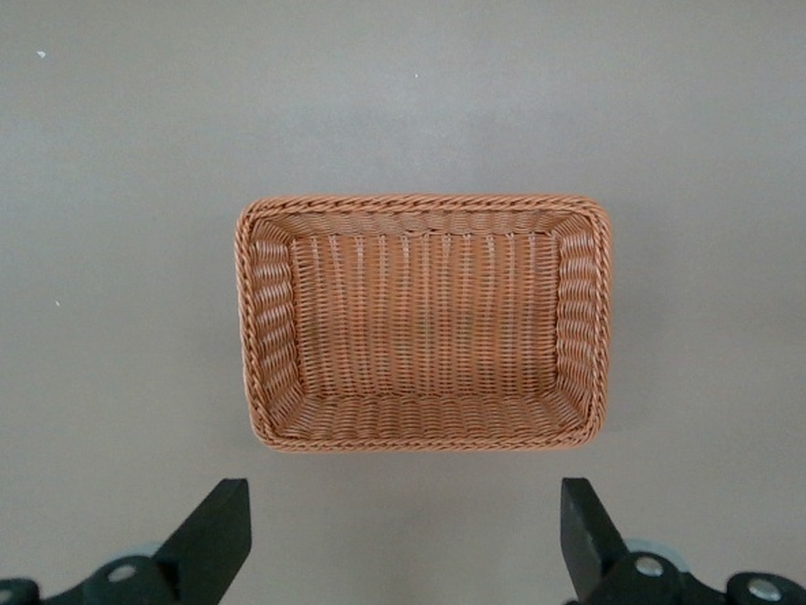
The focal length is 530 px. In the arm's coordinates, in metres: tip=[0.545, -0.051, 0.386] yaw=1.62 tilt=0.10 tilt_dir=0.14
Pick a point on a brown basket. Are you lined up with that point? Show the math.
Brown basket: at (413, 322)
Where the gripper would land: (426, 281)
Offset right in the picture: about -0.014 m
Offset up in the picture: about -0.042 m
Picture right, in the arm's axes = (cos(yaw), sin(yaw)) = (cos(1.62), sin(1.62)) = (-0.049, 0.999)
Picture up, in the arm's axes = (-sin(yaw), cos(yaw)) = (-0.999, -0.049)
Move = offset right * picture right + offset up * picture up = -0.014 * (-0.049, 0.999) + (-0.042) * (-0.999, -0.049) = (0.043, -0.012) m
New position = tip + move = (0.545, -0.051) + (0.043, -0.012) = (0.588, -0.063) m
Distance to move = sqrt(0.043^2 + (-0.012)^2) = 0.045 m
Lined up (within 0.02 m)? 0.045 >= 0.02, so no
